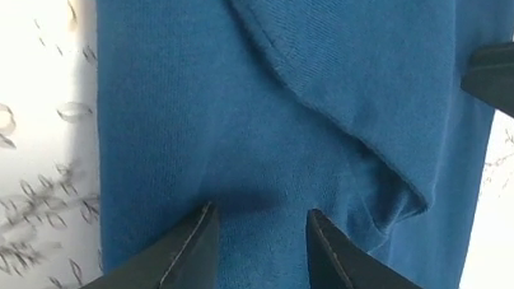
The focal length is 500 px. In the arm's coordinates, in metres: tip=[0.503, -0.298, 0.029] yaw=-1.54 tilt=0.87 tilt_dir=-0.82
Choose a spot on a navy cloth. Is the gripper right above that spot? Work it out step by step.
Navy cloth: at (300, 0)
Spot straight below the gripper: (240, 210)
Offset right in the picture ≈ 0.018 m
Offset up in the picture ≈ 0.061 m
Picture right, in the arm's axes = (cos(yaw), sin(yaw)) = (cos(-1.54), sin(-1.54)) = (0.031, -1.000)
Picture up, in the arm's axes = (-sin(yaw), cos(yaw)) = (1.000, 0.031)
Move = offset right * picture right + offset up * picture up = 0.018 * (0.031, -1.000) + 0.061 * (1.000, 0.031) = (0.062, -0.016) m
Target = tip + move = (0.503, -0.298) + (0.062, -0.016) = (0.565, -0.314) m
Length of the move = sqrt(0.062^2 + (-0.016)^2) = 0.064 m
Lined up (within 0.02 m)? 0.064 >= 0.02, so no
